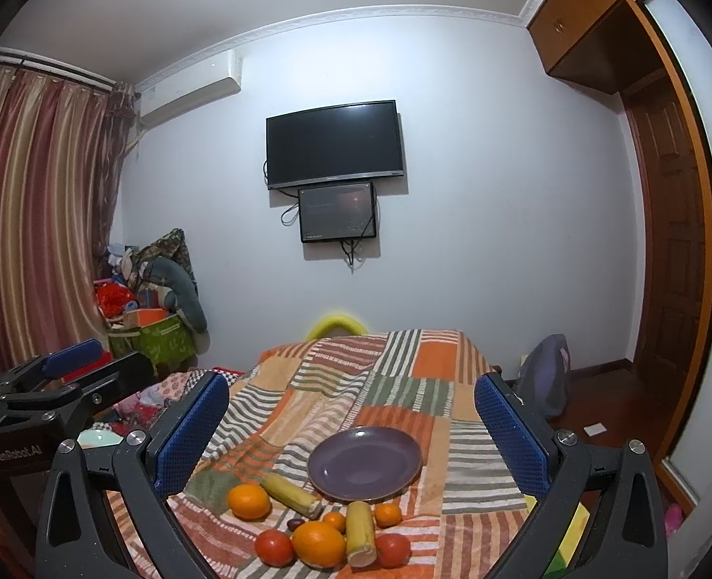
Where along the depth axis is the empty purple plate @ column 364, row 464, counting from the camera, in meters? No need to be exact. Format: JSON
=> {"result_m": 0.4}
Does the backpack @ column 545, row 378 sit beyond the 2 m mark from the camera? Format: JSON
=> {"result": false}
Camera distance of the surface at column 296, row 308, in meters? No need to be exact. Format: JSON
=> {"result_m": 1.6}
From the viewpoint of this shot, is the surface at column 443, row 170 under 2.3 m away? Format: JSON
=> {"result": true}
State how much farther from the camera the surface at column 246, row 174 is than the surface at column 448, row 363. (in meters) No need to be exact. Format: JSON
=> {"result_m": 0.8}
